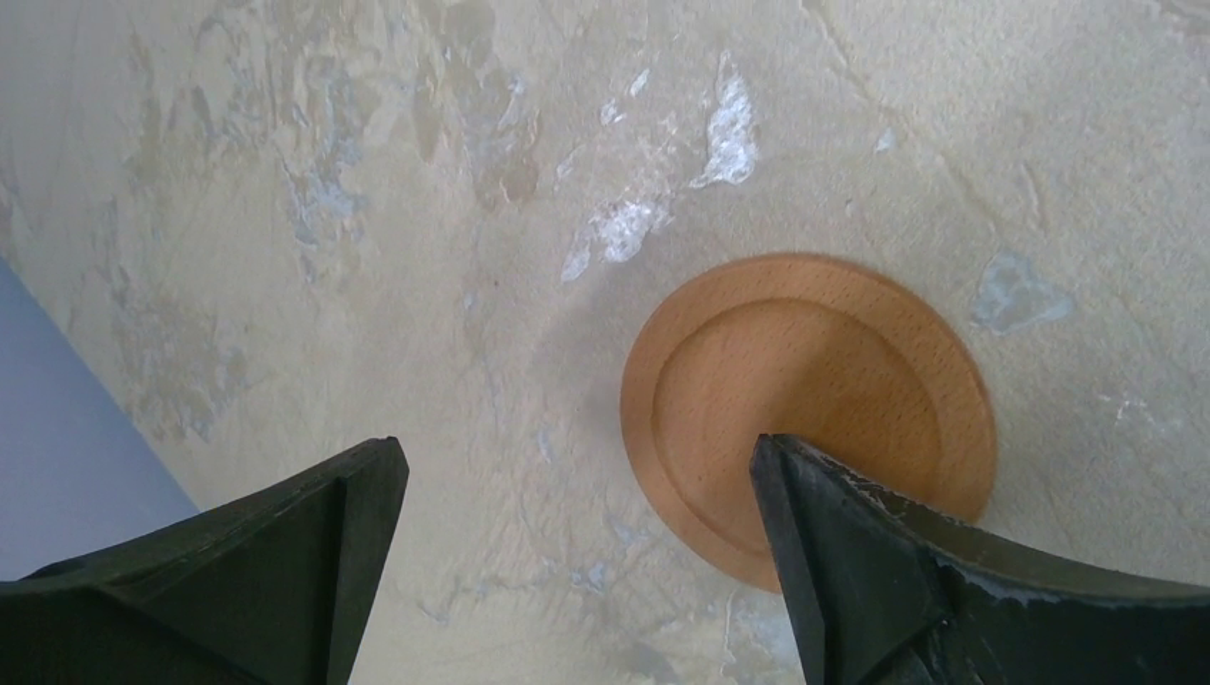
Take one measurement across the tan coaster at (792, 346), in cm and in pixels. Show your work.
Real span ≈ 9.0 cm
Edges: (635, 470), (964, 350)
Span in the image = sqrt((964 - 635)^2 + (470 - 350)^2) = 350 px
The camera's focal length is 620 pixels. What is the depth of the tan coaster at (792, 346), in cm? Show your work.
Depth = focal length * real span / span in the image = 620 * 9.0 / 350 = 15.9 cm
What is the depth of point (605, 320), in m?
0.174
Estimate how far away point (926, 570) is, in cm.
7.4
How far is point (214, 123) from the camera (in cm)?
23.7
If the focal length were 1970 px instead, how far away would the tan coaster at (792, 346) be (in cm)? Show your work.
Depth = focal length * real span / span in the image = 1970 * 9.0 / 350 = 50.7 cm
